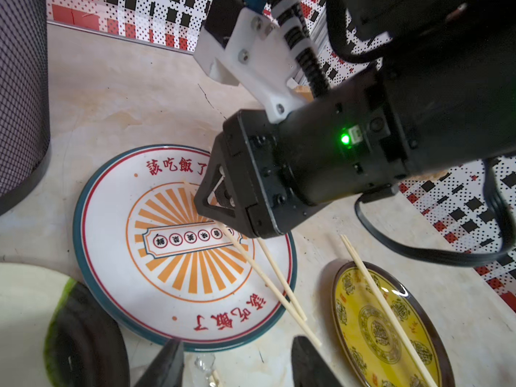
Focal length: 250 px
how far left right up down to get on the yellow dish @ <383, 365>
Move 14.7 centimetres to the right and 15.0 centimetres down to align with the yellow dish @ <383, 365>.
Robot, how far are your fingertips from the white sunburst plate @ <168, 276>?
The white sunburst plate @ <168, 276> is 12.0 centimetres away.
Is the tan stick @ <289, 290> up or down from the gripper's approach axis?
To aim directly at the tan stick @ <289, 290>, the end effector must shift, in its own frame, down.
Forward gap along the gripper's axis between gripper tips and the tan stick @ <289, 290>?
Around 10.3 centimetres forward.
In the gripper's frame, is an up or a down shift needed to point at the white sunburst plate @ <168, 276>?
To aim directly at the white sunburst plate @ <168, 276>, the end effector must shift, in its own frame, down.
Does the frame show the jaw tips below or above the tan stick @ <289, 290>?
In the frame, the jaw tips are below the tan stick @ <289, 290>.
